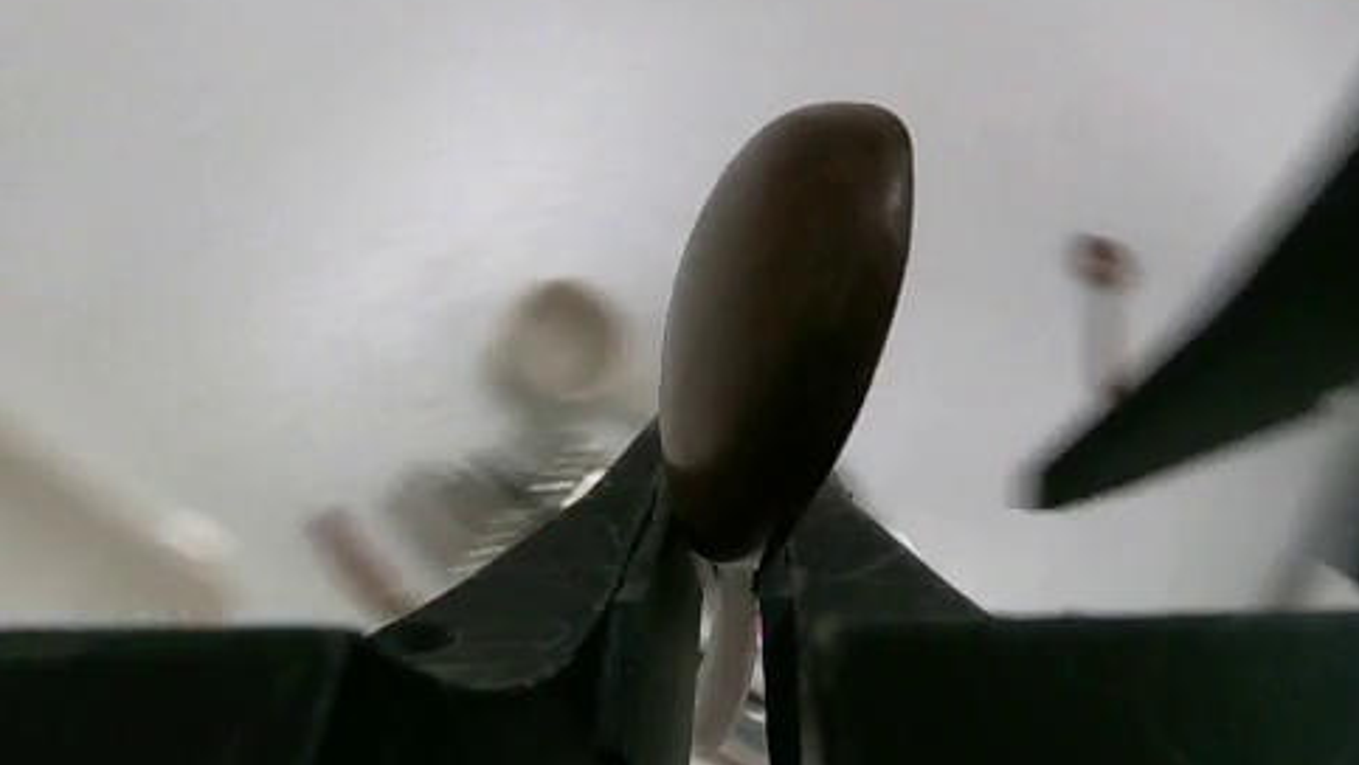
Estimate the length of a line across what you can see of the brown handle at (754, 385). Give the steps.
Actual size ≈ 4.3 cm
Edges: (699, 551), (848, 106)
Apparent size = √((848 − 699)² + (551 − 106)²) = 469 px
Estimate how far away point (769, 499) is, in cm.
9.8
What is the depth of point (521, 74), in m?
0.467
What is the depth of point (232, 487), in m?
0.386
